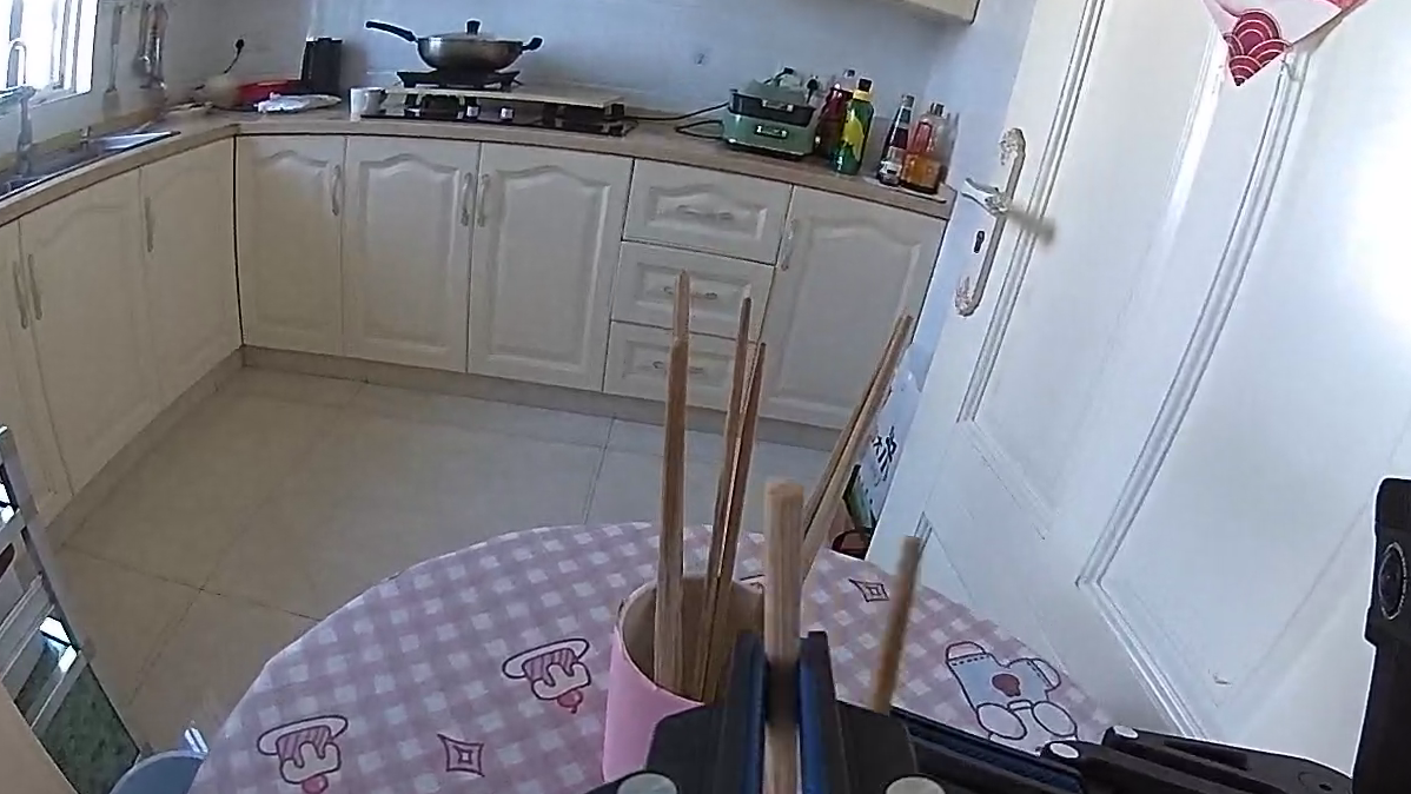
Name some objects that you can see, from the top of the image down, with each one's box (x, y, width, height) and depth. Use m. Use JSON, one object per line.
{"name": "green kitchen appliance", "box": [722, 68, 99, 91], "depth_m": 1.733}
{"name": "gas stove", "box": [376, 72, 256, 65], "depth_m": 1.709}
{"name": "white door", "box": [236, 135, 108, 221], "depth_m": 1.564}
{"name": "white door", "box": [343, 137, 136, 235], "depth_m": 1.651}
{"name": "white door", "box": [141, 143, 100, 256], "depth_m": 1.397}
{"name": "white door", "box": [468, 144, 163, 246], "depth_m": 1.761}
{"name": "white door", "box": [763, 190, 180, 238], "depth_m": 1.833}

